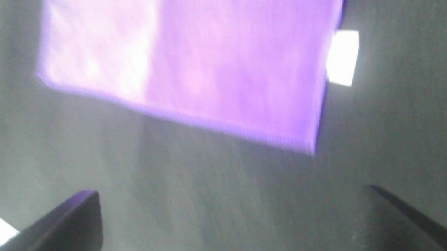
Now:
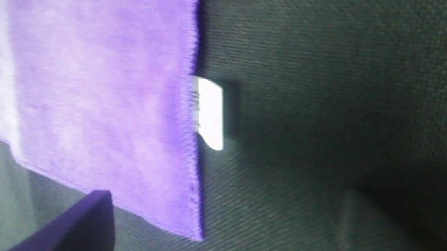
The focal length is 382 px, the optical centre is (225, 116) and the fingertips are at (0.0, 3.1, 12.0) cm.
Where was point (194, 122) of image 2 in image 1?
[327, 67]
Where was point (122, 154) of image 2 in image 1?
[252, 93]
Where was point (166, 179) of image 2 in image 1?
[294, 108]
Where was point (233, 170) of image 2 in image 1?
[352, 99]
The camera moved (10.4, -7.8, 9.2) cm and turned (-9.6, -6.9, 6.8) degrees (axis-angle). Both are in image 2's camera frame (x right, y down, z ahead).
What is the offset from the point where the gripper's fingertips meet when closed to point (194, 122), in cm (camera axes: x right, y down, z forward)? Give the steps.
Match in image 1: (327, 67)
Lens distortion: small
With the camera's turn undone = (327, 67) rotated by (9.6, 6.9, -6.8) degrees = (372, -19)
Parallax in x = 372 - 194 = 178 px
Pixels from centre = 372 - 225 = 147 px
Depth = (focal length · move right - pixels from centre · move ahead) / parallax = (382 · 10.4 - 147 · 9.2) / 178 = (3972.8 - 1352.4) / 178 = 2620.4 / 178 = 14.7 cm
Right of the camera = (x - centre x) · depth / focal length = (194 - 225) · 14.7 / 382 = -1.2 cm
Down from the camera = (y - centre y) · depth / focal length = (122 - 116) · 14.7 / 382 = 0.2 cm
Offset = (right, down, depth) - fingertips = (-1.2, 0.2, 14.7) - (0.0, 3.1, 12.0) = (-1.2, -2.9, 2.7) cm
If I closed now, would that point be between the fingertips? no
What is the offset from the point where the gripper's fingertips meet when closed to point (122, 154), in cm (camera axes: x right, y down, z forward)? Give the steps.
Match in image 1: (252, 93)
Lens distortion: small
With the camera's turn undone = (252, 93) rotated by (9.6, 6.9, -6.8) degrees = (293, 21)
Parallax in x = 293 - 122 = 171 px
Pixels from centre = 293 - 225 = 68 px
Depth = (focal length · move right - pixels from centre · move ahead) / parallax = (382 · 10.4 - 68 · 9.2) / 171 = (3972.8 - 625.6) / 171 = 3347.2 / 171 = 19.6 cm
Right of the camera = (x - centre x) · depth / focal length = (122 - 225) · 19.6 / 382 = -5.3 cm
Down from the camera = (y - centre y) · depth / focal length = (154 - 116) · 19.6 / 382 = 1.9 cm
Offset = (right, down, depth) - fingertips = (-5.3, 1.9, 19.6) - (0.0, 3.1, 12.0) = (-5.3, -1.2, 7.6) cm
If I closed now, would that point be between the fingertips? no
